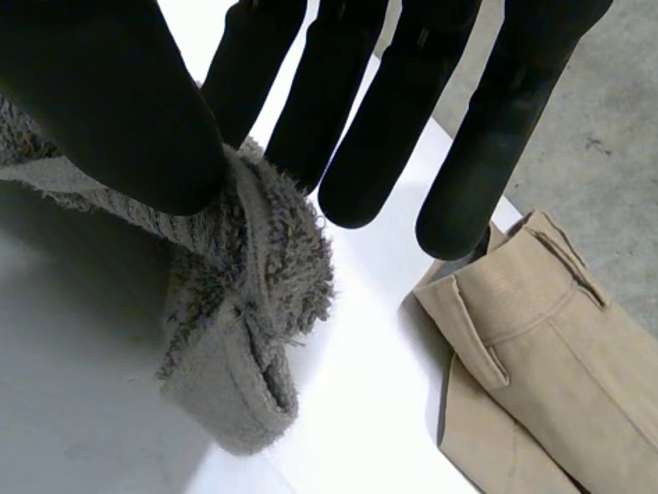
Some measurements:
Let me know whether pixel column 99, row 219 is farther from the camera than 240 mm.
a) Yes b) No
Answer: b) No
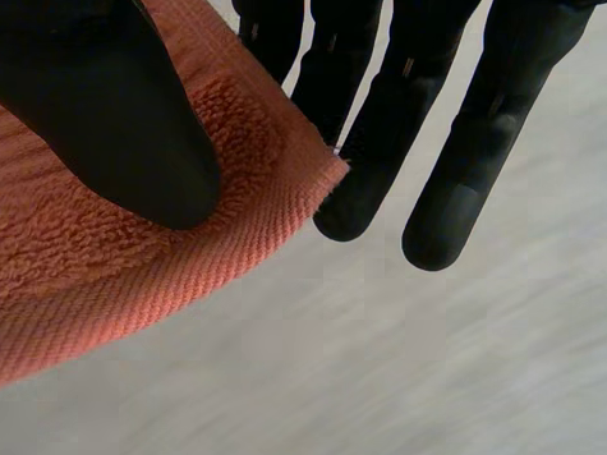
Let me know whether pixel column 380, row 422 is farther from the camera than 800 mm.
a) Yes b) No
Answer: b) No
